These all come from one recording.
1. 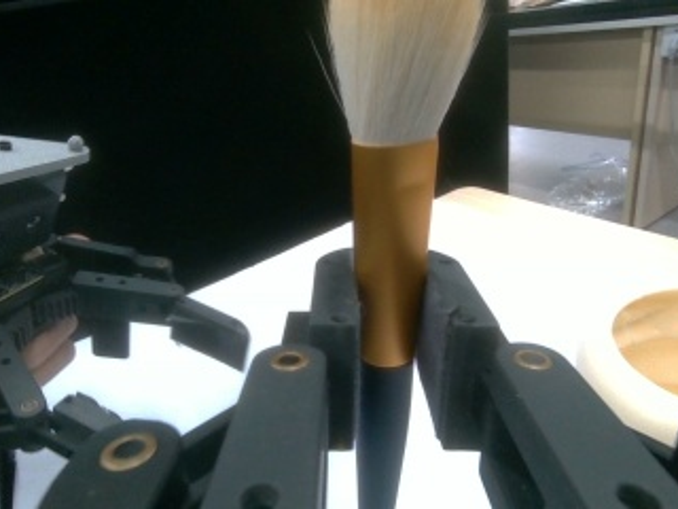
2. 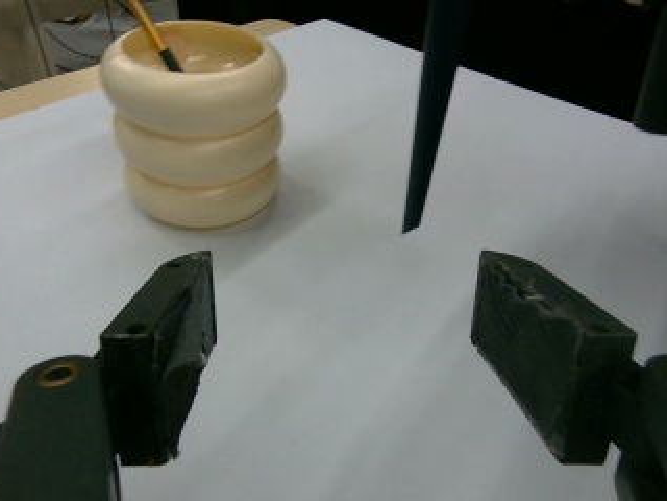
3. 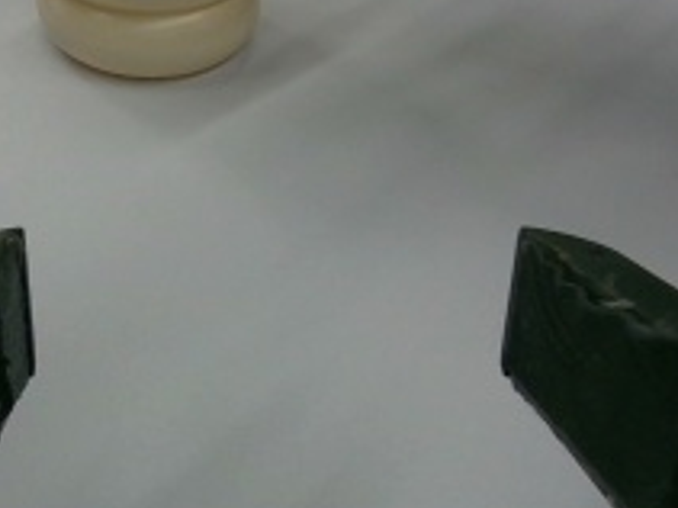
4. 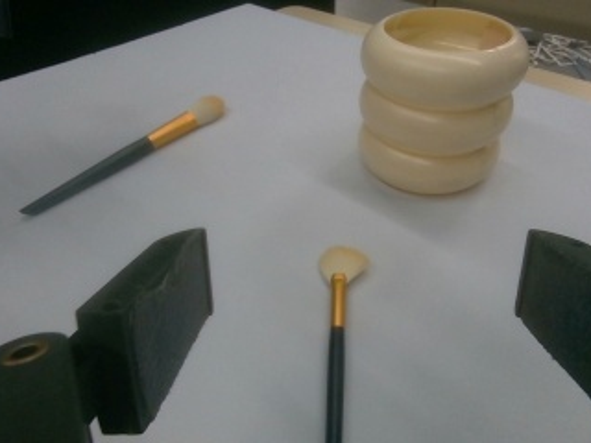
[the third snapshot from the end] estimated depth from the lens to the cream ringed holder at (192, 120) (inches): 8.9
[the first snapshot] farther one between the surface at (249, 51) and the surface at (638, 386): surface at (249, 51)
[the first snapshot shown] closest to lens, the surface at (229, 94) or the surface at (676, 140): surface at (229, 94)
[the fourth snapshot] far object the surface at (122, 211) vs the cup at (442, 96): surface at (122, 211)
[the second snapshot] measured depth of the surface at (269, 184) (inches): 11.5
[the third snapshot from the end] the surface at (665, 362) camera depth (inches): 2.7
